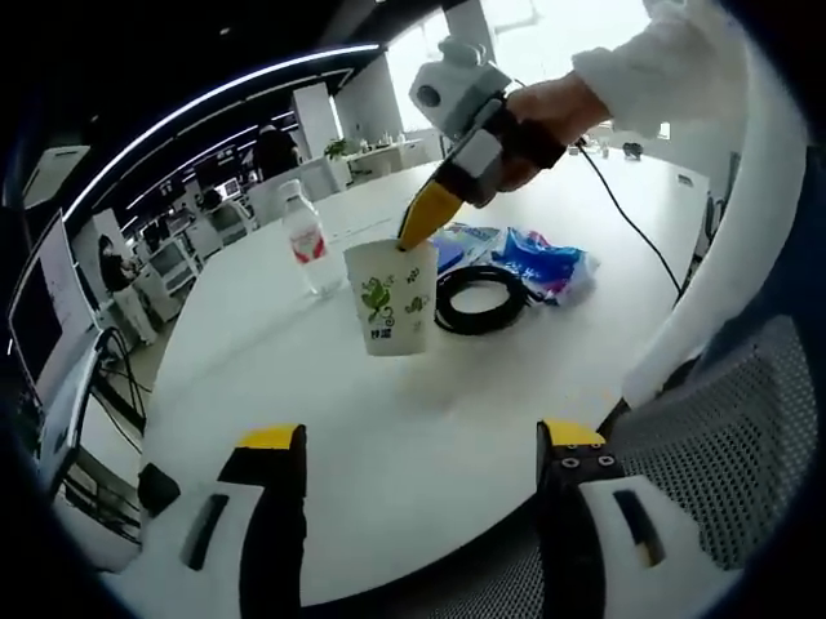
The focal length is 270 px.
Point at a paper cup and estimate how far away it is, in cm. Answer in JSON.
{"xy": [391, 280], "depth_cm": 18.2}
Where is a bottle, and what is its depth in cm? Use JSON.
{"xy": [302, 222], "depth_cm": 32.2}
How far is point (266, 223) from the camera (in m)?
1.094
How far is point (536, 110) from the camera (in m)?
0.166
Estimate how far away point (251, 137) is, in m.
3.946
